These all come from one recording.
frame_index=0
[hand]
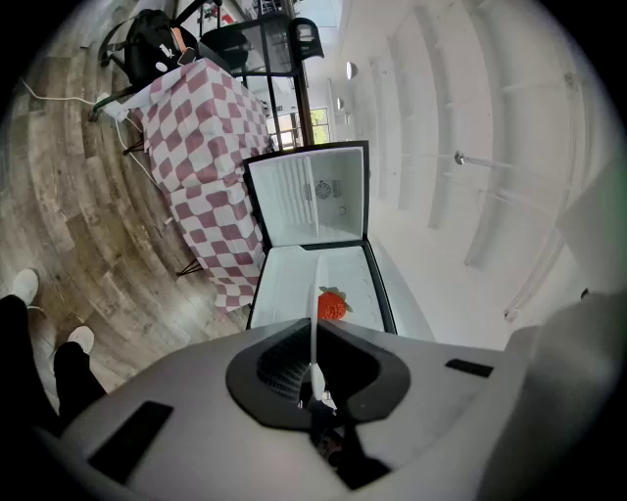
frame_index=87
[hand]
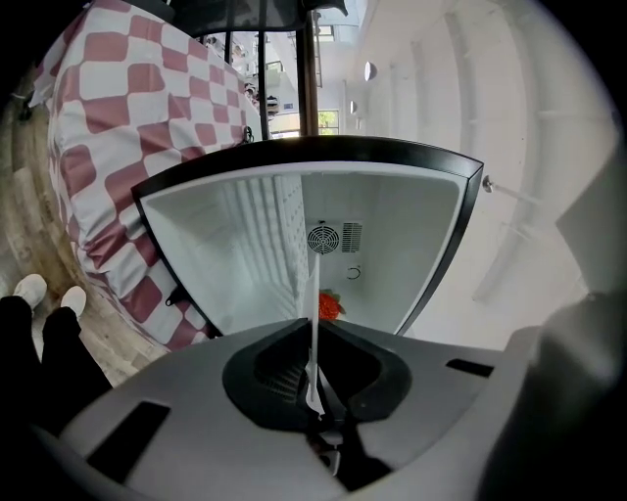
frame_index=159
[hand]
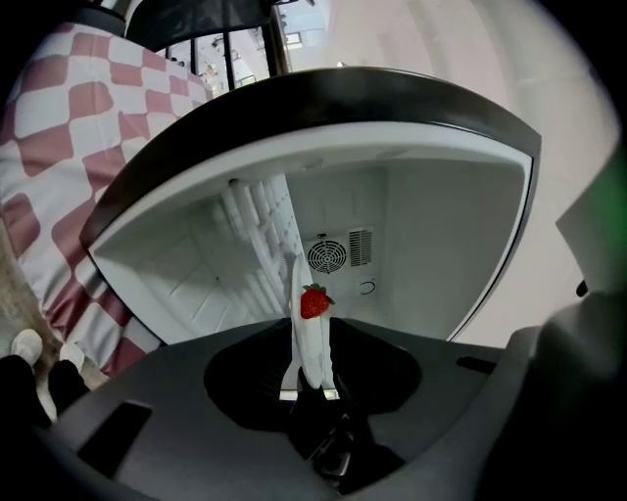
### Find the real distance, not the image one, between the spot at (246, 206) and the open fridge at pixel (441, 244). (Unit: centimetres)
20.3 cm.

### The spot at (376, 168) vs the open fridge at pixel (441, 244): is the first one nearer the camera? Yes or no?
No.

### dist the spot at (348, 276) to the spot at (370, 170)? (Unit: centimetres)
22.9 cm.

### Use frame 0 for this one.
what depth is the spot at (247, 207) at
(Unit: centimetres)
54.6 cm.

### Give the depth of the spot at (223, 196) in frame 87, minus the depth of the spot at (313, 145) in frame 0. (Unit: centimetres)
-11.6 cm.

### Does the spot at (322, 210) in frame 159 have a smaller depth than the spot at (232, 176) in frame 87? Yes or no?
No.

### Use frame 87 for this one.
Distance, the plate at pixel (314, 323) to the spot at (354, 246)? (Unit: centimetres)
31.2 cm.

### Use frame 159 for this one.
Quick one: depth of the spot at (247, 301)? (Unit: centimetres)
38.1 cm.

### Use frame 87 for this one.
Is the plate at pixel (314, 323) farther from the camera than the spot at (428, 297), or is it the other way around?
The spot at (428, 297).

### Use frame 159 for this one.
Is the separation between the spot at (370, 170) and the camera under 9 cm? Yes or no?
No.

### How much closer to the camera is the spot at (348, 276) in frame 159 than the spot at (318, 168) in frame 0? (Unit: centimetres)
31.9 cm.

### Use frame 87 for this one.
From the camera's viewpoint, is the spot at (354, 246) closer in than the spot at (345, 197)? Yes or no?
No.

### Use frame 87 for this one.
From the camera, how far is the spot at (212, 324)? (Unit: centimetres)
30.1 cm.

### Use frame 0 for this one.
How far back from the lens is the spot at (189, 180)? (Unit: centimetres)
41.0 cm.

